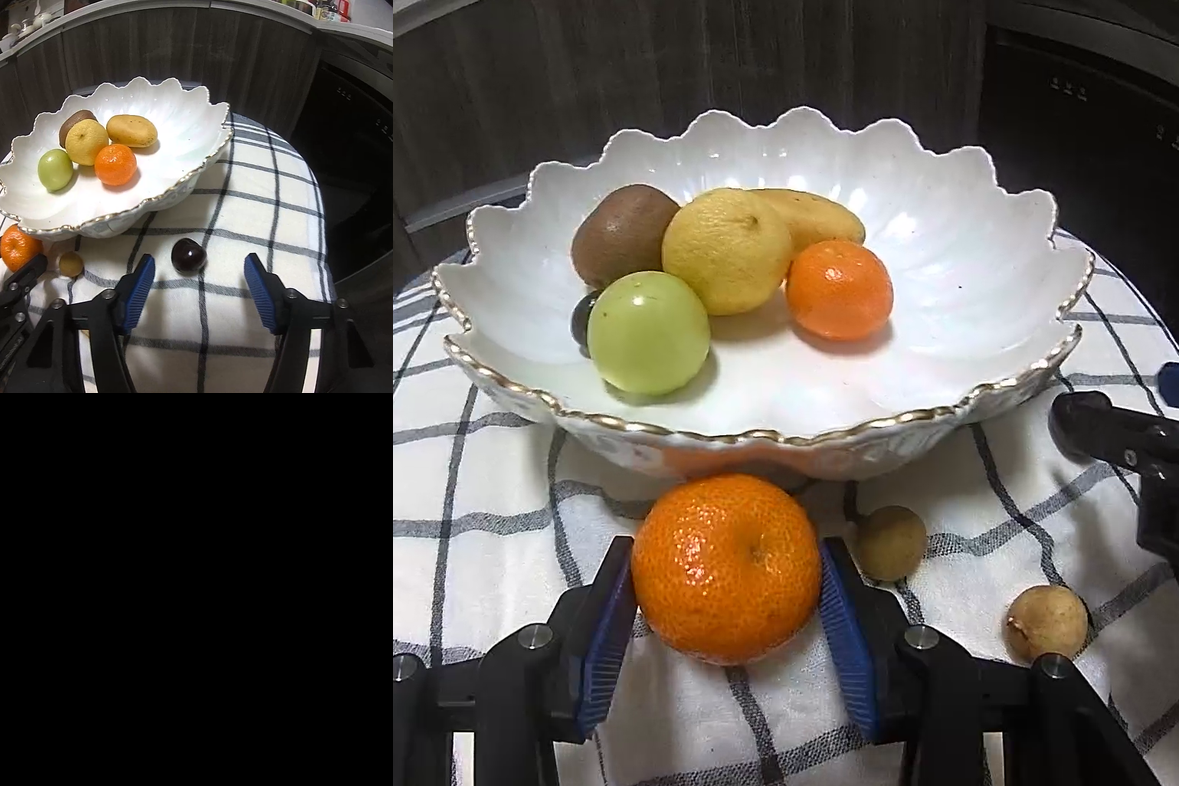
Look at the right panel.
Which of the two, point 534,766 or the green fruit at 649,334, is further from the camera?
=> The green fruit at 649,334
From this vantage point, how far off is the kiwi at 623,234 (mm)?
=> 202 millimeters
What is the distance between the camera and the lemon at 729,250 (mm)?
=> 176 millimeters
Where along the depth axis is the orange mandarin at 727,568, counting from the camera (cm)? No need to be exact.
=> 9 centimeters
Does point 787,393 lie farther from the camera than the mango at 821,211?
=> No
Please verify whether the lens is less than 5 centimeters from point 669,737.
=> No
